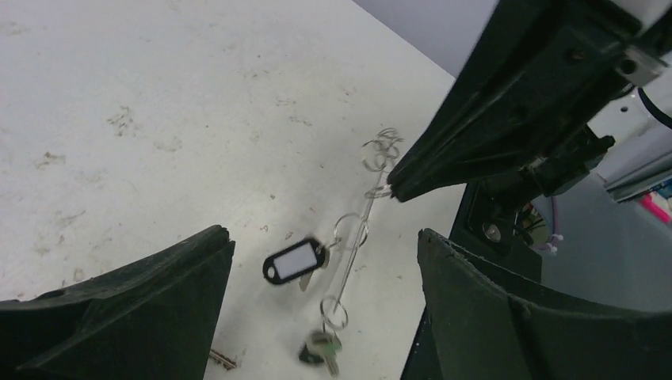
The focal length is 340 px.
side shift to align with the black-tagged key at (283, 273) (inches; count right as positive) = -1.2
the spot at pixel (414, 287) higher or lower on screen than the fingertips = lower
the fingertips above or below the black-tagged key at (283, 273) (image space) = above
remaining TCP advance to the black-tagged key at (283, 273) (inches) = 1.0
